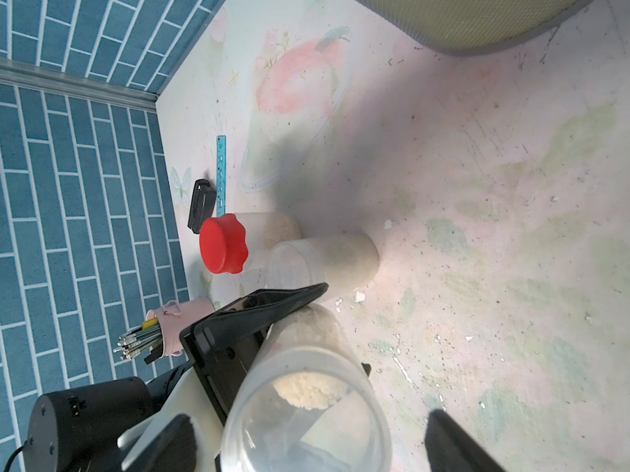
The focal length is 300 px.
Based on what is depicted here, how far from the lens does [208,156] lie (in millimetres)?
604

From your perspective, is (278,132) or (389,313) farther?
(278,132)

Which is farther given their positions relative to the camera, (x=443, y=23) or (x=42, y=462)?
(x=443, y=23)

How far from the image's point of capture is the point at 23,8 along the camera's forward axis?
0.482 metres

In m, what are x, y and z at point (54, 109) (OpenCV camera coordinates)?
(-0.563, -0.252, 0.631)

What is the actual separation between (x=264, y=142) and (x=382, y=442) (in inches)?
17.89

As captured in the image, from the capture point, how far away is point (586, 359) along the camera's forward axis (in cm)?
24.1

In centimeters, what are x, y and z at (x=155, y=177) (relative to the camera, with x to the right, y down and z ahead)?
(-41.4, -13.9, 76.0)

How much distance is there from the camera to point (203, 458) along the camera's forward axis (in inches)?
5.64

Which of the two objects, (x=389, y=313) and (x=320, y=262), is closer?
(x=320, y=262)

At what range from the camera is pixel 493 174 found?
0.276 m

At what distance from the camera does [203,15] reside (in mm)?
570

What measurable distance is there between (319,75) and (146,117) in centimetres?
58.4

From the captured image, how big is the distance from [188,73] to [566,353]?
0.734 metres

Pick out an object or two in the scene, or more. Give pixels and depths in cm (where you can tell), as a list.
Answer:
- red cap (222, 243): 34.7 cm
- clear lid (288, 265)
- jar (304, 434)

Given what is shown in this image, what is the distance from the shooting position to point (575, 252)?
0.796 ft

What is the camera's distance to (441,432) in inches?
3.19

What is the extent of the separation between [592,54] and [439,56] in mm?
113
